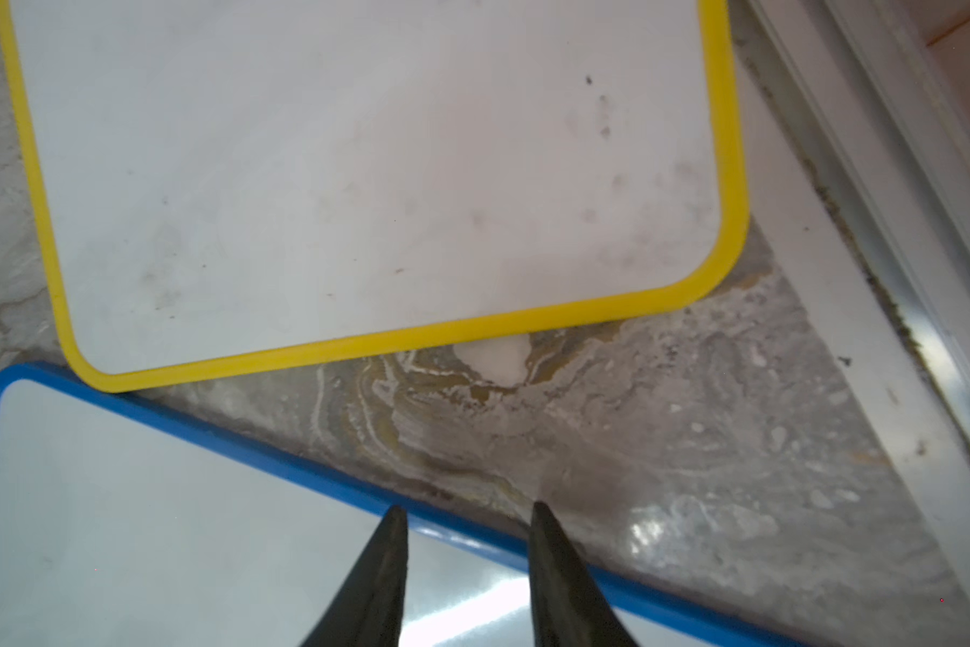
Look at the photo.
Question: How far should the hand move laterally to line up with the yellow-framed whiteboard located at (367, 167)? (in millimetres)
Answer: Centering the tool tip on the yellow-framed whiteboard located at (367, 167) calls for a sideways translation of 30 mm left.

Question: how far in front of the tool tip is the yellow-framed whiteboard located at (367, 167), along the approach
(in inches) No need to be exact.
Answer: Along the gripper's pointing direction, the yellow-framed whiteboard located at (367, 167) lies ahead of the fingertips by 2 in.

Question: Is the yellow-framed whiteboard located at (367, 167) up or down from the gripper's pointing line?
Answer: In gripper coordinates, the vertical direction toward the yellow-framed whiteboard located at (367, 167) is up.

